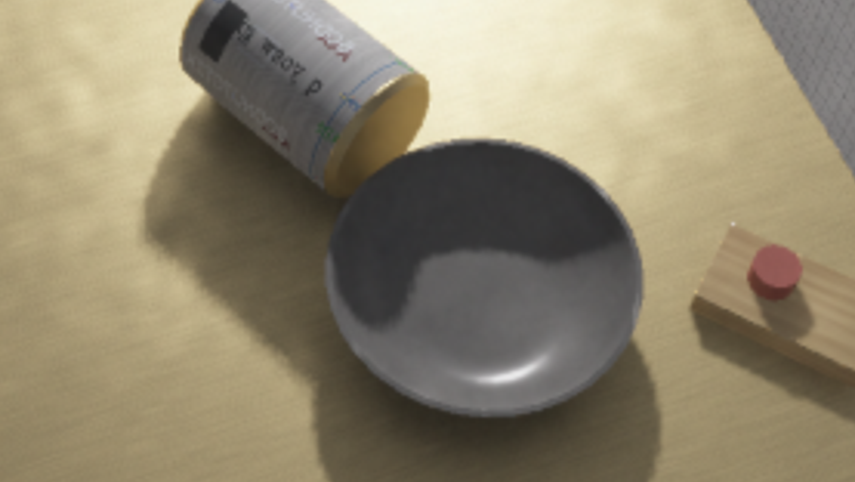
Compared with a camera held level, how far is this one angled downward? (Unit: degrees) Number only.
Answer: 60
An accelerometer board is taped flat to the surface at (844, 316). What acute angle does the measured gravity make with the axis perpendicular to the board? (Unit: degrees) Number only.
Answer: 0
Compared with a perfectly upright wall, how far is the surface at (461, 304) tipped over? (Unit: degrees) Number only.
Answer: 90
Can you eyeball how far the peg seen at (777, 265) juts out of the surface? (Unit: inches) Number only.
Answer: 0.5
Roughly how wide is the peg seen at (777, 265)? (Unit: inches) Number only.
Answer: 0.9
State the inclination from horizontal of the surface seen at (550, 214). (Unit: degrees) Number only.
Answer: 38
